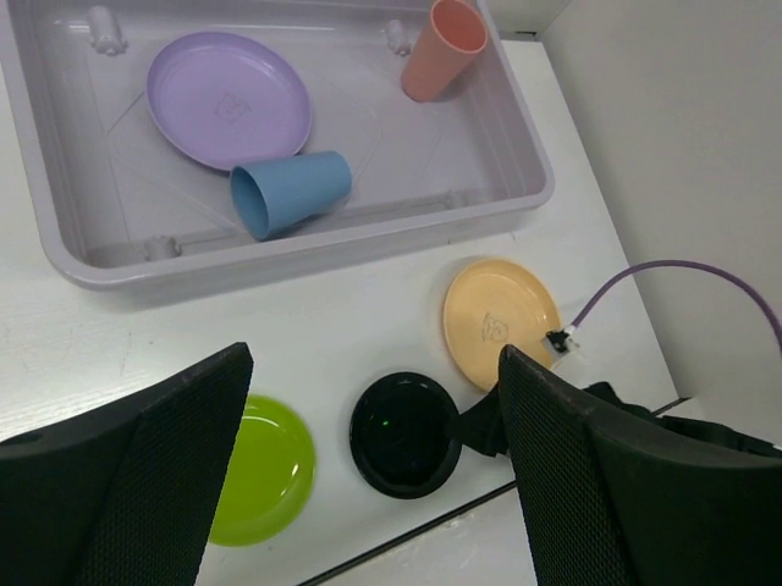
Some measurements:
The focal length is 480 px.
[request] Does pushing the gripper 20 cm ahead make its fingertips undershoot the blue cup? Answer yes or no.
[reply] Yes.
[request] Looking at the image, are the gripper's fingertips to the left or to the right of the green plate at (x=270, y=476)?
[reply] right
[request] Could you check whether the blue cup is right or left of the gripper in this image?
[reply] left
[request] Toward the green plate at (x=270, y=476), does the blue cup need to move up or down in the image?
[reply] down
